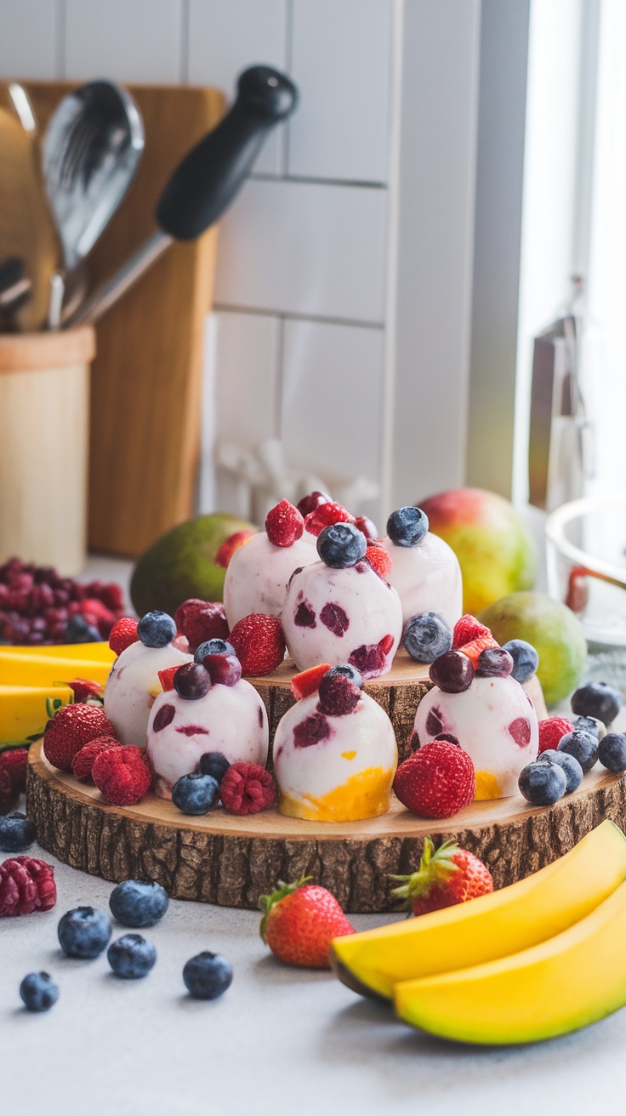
The camera's distance to the raspberry seen at (436,780) comes out to 0.87 metres.
Comparing the wooden tree slice platter seen at (299,845) with the light wood cutting board, the object at greater depth is the light wood cutting board.
In camera coordinates, the strawberry seen at (443,879) has a depth of 0.85 metres.
